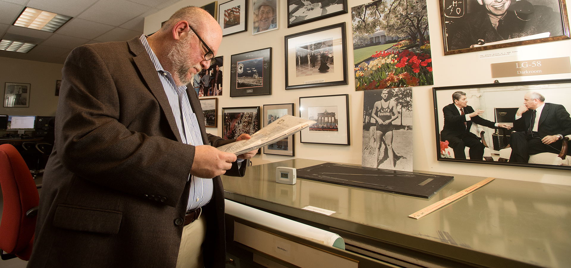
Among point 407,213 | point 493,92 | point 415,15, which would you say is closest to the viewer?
point 407,213

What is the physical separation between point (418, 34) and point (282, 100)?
45.8 inches

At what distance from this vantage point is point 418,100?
1.64 metres

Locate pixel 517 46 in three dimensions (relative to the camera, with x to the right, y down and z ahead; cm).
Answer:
(126, -47, 136)

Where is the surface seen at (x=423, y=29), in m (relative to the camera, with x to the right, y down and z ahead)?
(0.89, -0.67, 1.63)

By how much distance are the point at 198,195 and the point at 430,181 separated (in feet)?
3.66

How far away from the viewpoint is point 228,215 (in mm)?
1137

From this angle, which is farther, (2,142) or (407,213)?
(2,142)

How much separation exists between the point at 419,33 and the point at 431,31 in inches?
2.7

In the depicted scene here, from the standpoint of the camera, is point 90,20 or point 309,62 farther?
point 90,20

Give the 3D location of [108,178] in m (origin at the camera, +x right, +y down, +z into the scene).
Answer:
(-0.50, 0.12, 0.70)

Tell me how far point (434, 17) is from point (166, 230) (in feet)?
6.15

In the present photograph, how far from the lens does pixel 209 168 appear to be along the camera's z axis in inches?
31.4

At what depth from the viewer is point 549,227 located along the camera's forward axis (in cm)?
73

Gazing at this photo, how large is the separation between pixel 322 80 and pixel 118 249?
1.70 m

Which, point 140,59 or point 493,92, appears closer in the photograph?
point 140,59

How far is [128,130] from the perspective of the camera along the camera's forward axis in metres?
0.77

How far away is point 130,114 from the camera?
0.81 meters

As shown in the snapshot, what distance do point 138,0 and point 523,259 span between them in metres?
3.92

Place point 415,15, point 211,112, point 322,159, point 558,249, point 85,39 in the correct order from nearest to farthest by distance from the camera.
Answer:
point 558,249
point 415,15
point 322,159
point 211,112
point 85,39

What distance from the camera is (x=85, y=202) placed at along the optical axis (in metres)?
0.73

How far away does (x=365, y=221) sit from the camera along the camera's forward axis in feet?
2.70

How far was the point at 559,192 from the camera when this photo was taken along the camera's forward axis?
1.09m
